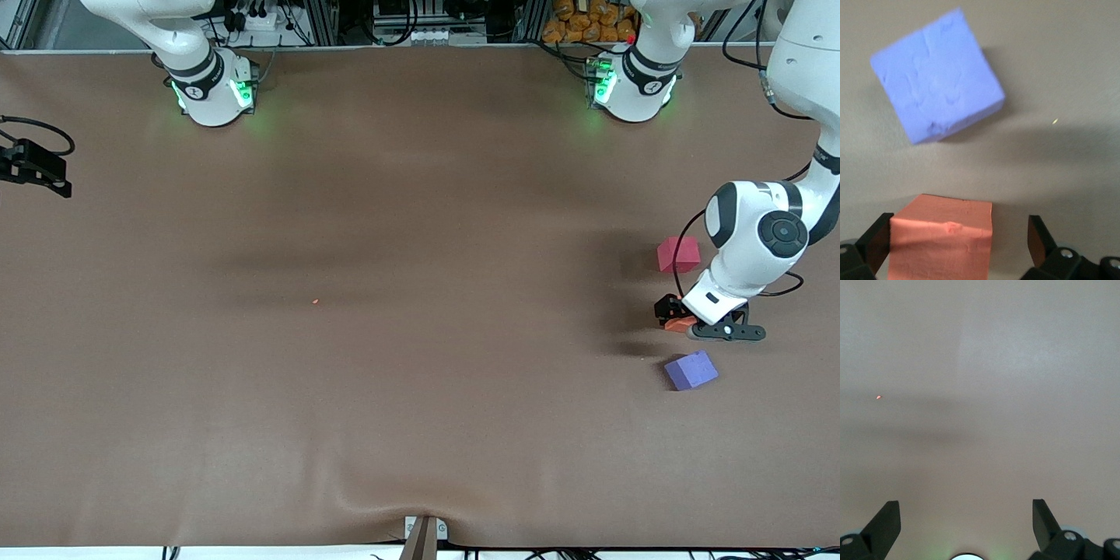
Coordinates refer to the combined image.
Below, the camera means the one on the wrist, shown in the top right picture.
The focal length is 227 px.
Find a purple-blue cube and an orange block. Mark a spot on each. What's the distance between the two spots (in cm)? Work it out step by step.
Purple-blue cube: pixel (936, 76), depth ≈ 13.0 cm
Orange block: pixel (942, 239), depth ≈ 13.2 cm
Offset across the image ≈ 9.5 cm
Depth offset = 13.2 - 13.0 = 0.2 cm
Distance = √(offset across the image² + depth offset²) = √(9.5² + 0.2²) = 9.5 cm
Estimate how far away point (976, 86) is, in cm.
13.0
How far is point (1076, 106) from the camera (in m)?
0.18
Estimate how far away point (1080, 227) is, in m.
0.18
